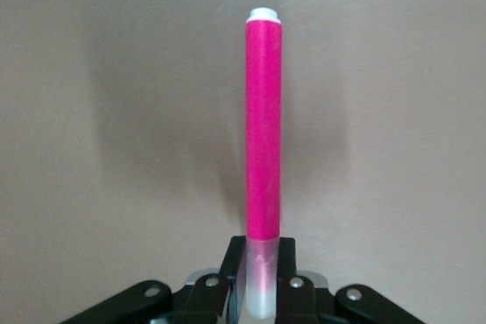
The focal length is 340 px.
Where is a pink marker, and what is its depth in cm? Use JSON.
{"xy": [264, 28], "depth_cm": 13.1}
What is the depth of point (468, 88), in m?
0.182
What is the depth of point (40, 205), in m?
0.183
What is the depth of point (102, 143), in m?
0.181
